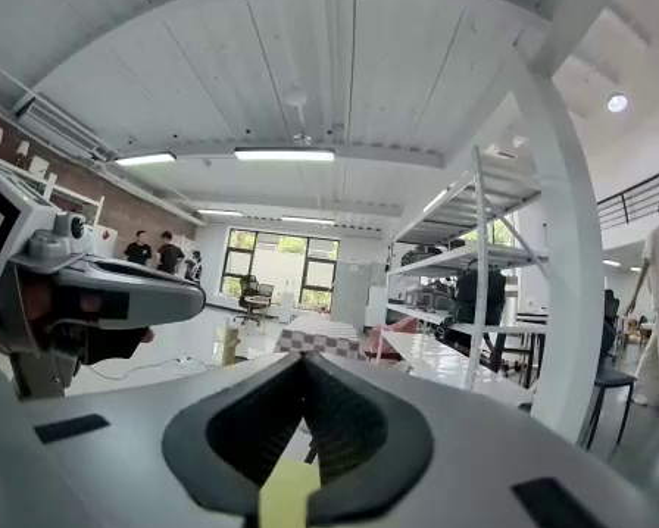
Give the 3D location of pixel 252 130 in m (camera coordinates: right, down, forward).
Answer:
(-0.941, -1.669, 2.378)

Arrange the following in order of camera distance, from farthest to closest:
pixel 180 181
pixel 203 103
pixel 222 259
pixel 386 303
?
pixel 222 259 > pixel 180 181 > pixel 386 303 > pixel 203 103

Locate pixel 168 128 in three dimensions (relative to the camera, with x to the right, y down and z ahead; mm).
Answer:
(-2148, -1818, 2228)

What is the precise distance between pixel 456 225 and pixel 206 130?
3159mm

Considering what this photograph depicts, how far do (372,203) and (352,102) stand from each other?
2.614 m

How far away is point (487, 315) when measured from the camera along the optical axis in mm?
1011

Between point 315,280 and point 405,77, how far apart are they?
4.138 m

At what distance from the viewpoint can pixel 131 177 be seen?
335.9cm

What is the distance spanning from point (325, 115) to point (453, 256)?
74.97 inches

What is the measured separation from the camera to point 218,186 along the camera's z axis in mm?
3993

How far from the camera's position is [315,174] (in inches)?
134.30

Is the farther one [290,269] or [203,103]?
[290,269]

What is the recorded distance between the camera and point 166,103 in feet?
5.856

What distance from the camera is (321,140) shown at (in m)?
2.533

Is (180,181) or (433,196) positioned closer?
(433,196)

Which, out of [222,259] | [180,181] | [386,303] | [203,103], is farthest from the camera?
[222,259]

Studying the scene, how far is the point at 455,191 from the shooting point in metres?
1.370

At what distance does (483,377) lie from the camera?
137.6 centimetres

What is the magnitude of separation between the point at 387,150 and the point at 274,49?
1.723 metres

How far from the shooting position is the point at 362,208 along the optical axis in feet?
14.379

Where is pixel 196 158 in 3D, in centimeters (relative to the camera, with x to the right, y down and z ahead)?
(-189.5, -151.6, 264.4)

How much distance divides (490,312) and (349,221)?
4041 millimetres
